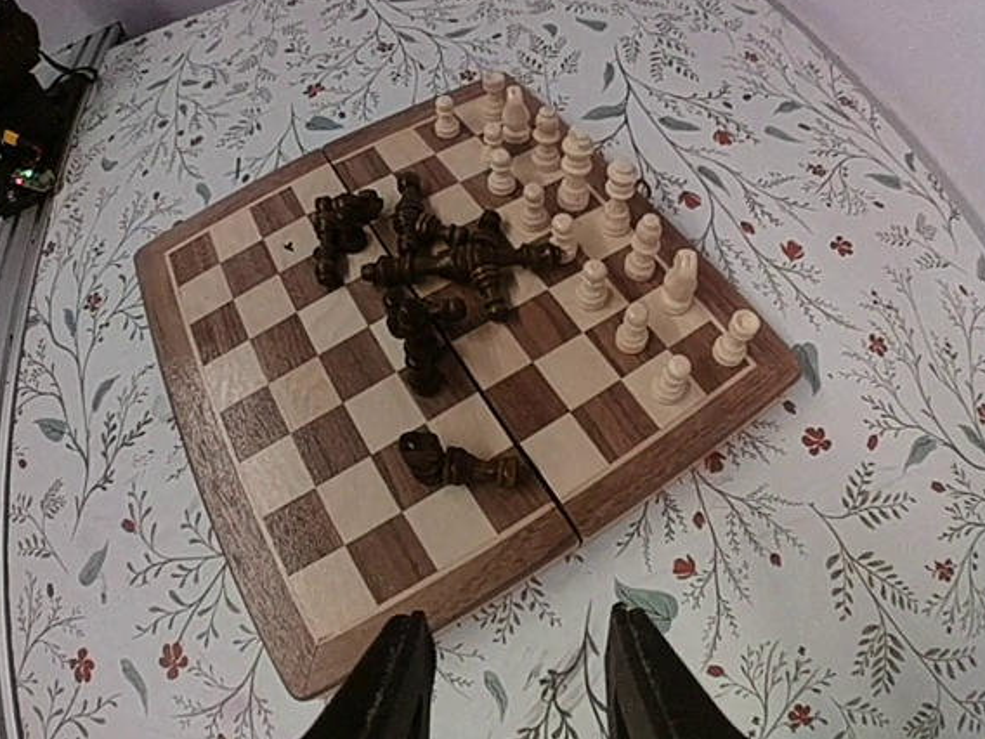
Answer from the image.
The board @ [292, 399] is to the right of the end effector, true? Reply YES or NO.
NO
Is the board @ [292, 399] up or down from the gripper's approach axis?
down
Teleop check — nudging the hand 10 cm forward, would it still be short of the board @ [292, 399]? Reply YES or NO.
YES
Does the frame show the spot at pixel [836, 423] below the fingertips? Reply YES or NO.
NO
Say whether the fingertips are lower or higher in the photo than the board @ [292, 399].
lower
